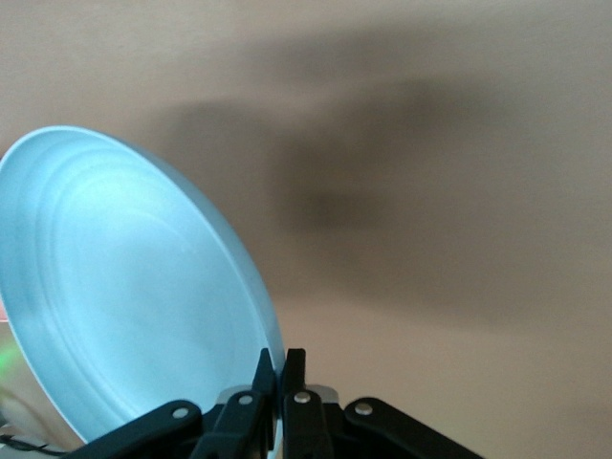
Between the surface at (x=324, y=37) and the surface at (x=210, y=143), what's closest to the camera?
The surface at (x=324, y=37)
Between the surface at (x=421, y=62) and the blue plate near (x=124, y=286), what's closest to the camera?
The blue plate near (x=124, y=286)
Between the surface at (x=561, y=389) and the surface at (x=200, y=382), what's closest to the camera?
The surface at (x=200, y=382)
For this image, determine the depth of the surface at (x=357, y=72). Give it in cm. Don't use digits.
Twenty-four centimetres
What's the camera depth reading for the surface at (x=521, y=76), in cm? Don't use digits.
Twenty-one centimetres
